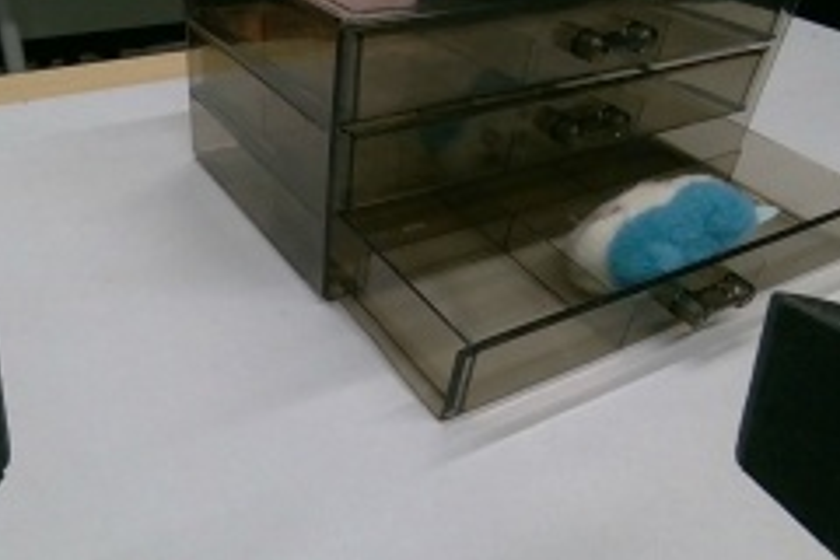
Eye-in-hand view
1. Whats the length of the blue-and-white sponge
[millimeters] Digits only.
62
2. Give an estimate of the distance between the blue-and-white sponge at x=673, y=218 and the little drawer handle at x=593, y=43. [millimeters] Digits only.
71
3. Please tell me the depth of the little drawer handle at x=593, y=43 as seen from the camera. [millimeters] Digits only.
277
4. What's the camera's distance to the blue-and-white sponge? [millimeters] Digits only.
266
